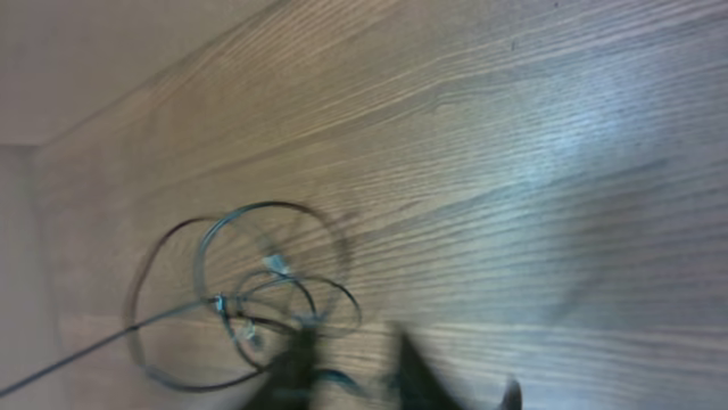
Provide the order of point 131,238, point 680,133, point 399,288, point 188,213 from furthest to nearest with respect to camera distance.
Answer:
point 131,238
point 188,213
point 399,288
point 680,133

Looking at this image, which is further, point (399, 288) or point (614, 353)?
point (399, 288)

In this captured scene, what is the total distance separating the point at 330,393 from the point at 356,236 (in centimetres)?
19.4

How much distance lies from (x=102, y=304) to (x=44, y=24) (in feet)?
1.719

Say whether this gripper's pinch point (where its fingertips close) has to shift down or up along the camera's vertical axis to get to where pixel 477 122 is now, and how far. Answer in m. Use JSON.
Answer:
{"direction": "up", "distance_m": 0.105}

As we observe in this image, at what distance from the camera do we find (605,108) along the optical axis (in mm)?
273

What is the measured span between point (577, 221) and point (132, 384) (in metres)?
0.777

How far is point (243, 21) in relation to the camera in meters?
0.457

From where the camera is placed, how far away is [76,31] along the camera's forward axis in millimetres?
426

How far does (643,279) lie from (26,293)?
1096 millimetres

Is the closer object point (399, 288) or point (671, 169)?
point (671, 169)

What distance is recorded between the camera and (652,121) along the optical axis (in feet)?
0.850

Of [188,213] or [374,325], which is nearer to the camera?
[374,325]

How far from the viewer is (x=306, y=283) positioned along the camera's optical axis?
1.433ft

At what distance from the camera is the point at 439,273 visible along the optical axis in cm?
35.1

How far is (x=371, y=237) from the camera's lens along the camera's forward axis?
386 millimetres

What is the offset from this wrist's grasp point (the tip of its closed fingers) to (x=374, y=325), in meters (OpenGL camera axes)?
(0.015, -0.095, -0.298)

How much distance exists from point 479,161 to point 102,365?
827mm

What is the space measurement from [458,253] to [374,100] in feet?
0.560

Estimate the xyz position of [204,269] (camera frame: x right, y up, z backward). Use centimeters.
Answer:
(-22.8, -9.6, -53.7)

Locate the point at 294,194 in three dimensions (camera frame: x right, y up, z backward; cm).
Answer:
(-7.9, 1.1, -43.7)

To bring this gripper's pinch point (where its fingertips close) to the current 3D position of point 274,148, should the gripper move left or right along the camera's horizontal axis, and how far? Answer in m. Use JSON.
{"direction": "left", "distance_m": 0.104}

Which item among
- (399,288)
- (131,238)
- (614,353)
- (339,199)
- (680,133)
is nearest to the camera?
(680,133)

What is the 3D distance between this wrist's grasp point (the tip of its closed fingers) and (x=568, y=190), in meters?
0.259

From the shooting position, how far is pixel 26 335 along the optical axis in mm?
796

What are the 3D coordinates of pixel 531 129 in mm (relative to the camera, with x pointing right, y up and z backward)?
(139, 60, -300)

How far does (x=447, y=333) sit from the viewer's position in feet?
1.151
